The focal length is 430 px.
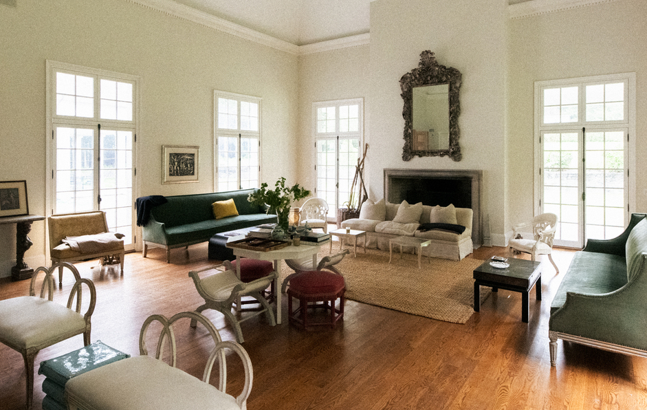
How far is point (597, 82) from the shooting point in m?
6.93

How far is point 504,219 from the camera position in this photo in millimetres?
7482

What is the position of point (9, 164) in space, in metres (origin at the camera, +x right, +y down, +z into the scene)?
(-4.23, -0.56, 5.69)

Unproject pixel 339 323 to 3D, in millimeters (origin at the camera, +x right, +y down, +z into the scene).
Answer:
(154, 1156, 4341)

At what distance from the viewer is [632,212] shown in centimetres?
687

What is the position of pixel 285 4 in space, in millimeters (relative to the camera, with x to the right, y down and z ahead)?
(-857, -4542, 9293)

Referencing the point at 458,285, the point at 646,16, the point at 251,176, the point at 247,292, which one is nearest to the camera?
the point at 247,292

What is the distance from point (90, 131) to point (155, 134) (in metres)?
1.11

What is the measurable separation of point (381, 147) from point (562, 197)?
10.9 feet

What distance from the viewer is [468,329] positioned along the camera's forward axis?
418cm

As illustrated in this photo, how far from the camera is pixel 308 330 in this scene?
4180mm

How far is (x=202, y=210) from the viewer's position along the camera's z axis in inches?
300

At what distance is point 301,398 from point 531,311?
284 cm

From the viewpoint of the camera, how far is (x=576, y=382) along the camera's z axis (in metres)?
3.22

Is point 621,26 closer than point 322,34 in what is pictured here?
Yes

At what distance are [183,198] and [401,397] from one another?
5.42 meters

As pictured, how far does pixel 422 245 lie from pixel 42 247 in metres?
5.44

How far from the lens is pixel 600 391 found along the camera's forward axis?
3.09 m

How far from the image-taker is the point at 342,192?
9.97 meters

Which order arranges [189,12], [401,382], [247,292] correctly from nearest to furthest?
[401,382] < [247,292] < [189,12]

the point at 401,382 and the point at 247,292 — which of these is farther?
the point at 247,292

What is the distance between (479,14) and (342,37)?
3.30m

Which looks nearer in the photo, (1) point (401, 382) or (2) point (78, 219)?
(1) point (401, 382)
